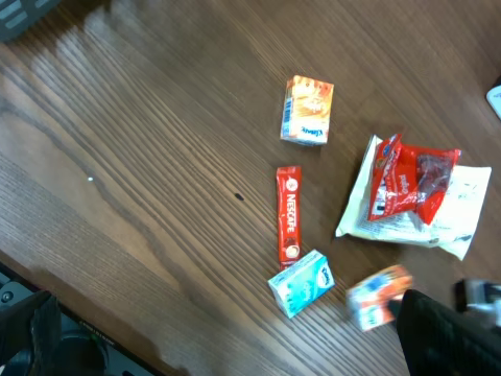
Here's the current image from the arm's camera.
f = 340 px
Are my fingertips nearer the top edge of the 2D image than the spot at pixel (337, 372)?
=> Yes.
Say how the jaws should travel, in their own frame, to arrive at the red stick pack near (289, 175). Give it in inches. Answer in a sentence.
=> Shift 2.9 inches right, 3.8 inches down and 12.1 inches forward.
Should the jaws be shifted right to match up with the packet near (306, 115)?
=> yes
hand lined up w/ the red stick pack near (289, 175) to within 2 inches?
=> no
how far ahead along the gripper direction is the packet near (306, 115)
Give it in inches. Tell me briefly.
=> Estimated 12.8 inches.
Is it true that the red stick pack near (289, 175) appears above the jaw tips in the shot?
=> Yes.
